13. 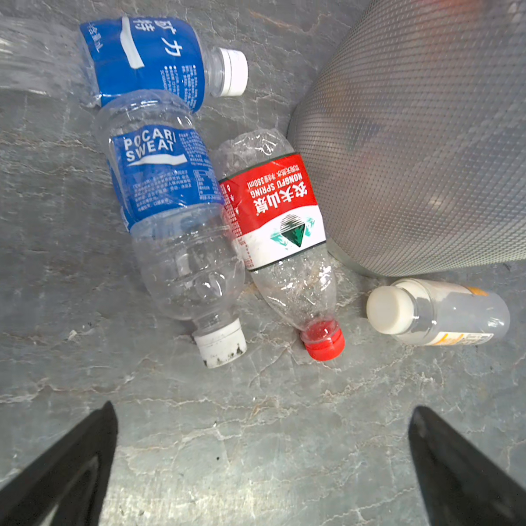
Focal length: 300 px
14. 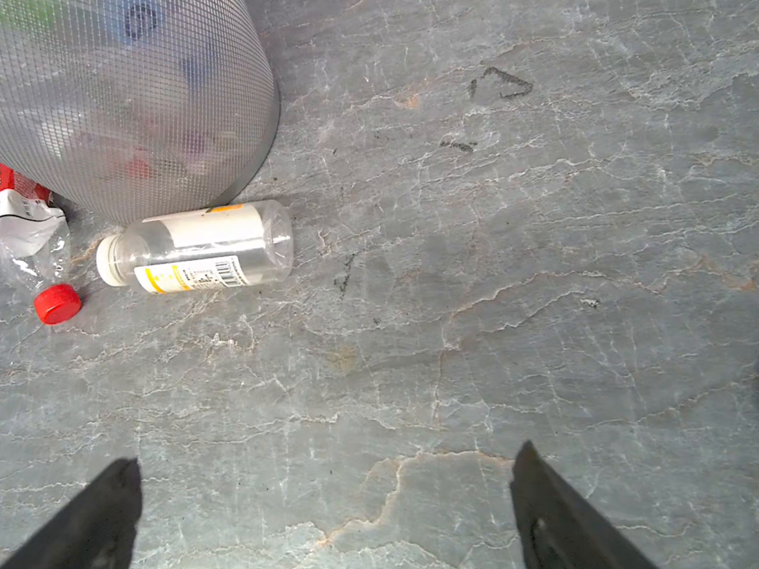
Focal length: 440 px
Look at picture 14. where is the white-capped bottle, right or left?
left
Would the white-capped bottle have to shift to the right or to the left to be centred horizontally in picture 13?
left
